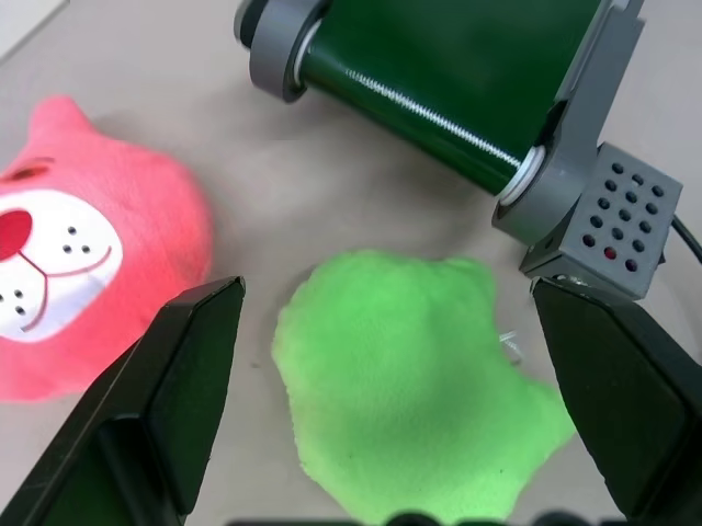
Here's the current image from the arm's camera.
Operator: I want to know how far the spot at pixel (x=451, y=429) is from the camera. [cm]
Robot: Measured from the camera, the spot at pixel (x=451, y=429) is 12.5 centimetres away.
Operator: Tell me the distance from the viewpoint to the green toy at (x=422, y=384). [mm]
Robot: The green toy at (x=422, y=384) sits 128 millimetres from the camera.
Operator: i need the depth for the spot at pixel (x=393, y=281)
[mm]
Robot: The estimated depth of the spot at pixel (x=393, y=281) from the camera is 145 millimetres.
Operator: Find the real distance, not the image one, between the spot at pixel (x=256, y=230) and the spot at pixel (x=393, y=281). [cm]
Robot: The vector from the spot at pixel (x=256, y=230) to the spot at pixel (x=393, y=281) has a length of 7.2 centimetres.
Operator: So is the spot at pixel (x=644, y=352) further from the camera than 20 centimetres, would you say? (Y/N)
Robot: N.
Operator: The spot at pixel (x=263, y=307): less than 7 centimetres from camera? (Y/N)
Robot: N.
